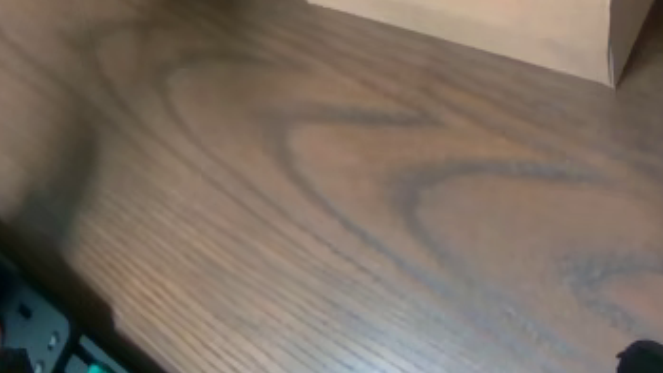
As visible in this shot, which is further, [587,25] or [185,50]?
[185,50]

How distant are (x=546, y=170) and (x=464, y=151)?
42mm

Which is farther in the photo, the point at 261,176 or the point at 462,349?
the point at 261,176

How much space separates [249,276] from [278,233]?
31mm

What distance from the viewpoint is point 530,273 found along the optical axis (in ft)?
0.97

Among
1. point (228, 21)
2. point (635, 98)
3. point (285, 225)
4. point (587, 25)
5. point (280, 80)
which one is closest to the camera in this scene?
point (587, 25)

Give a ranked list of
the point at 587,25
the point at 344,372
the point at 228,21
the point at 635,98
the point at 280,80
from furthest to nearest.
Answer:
the point at 228,21, the point at 280,80, the point at 344,372, the point at 635,98, the point at 587,25

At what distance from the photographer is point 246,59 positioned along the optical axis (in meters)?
0.40

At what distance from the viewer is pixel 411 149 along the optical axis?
33.8cm

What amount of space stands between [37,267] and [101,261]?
0.06 m

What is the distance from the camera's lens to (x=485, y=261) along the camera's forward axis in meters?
0.31

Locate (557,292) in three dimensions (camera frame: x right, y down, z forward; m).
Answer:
(0.105, 0.049, 0.290)

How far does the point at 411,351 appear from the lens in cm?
31.3

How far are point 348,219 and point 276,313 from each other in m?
0.07

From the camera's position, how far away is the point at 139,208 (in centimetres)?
41.3

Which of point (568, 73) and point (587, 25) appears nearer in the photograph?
point (587, 25)

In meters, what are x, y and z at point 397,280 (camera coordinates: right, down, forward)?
(0.034, 0.049, 0.324)

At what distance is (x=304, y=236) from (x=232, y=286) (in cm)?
5.5

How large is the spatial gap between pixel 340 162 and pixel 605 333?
0.16 m

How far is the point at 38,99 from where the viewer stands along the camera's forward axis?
487 mm

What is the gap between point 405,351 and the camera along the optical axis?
0.31 meters

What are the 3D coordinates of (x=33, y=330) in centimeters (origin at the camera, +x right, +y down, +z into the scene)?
(-18.9, 9.1, 38.9)

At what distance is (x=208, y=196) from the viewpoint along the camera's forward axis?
1.281ft
